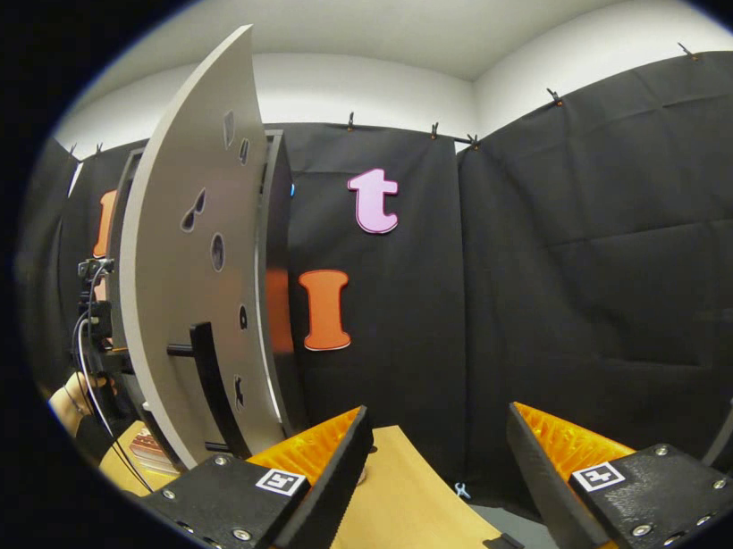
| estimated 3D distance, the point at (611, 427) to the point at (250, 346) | 0.863 m. |
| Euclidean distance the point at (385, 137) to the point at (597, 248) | 0.929 m. |
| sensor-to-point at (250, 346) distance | 0.392 m. |
